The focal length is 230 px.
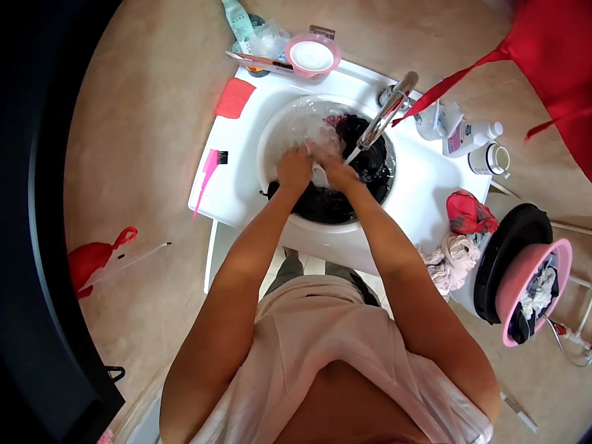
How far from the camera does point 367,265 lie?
52.6cm

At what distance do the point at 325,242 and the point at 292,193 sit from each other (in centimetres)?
14.3

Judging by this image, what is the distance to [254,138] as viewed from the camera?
0.537m

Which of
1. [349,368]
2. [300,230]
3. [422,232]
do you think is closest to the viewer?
[349,368]

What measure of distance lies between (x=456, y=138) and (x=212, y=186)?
25.24 inches

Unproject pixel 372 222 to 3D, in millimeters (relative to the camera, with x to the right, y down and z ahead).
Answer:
(141, 2, 408)

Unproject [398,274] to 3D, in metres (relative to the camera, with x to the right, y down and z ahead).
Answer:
(0.170, 0.092, 0.350)

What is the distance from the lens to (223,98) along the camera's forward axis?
1.668 ft

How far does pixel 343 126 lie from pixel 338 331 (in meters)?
0.477

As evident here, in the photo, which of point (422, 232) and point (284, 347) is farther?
point (422, 232)

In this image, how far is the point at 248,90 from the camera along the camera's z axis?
51.5cm

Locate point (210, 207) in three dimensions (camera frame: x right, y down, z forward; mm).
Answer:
(-227, -36, 573)

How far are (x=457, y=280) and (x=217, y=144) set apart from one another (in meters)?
0.740

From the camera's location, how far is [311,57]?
38.1 centimetres

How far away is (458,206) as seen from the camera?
19.65 inches

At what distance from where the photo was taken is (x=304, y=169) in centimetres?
50.5

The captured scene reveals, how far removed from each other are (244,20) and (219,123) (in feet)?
0.907

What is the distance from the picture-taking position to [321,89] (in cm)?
50.1

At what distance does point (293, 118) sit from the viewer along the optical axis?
531 mm

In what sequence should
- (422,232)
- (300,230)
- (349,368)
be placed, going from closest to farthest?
(349,368)
(300,230)
(422,232)

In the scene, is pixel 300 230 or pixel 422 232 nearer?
pixel 300 230

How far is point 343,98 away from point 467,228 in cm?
47.9
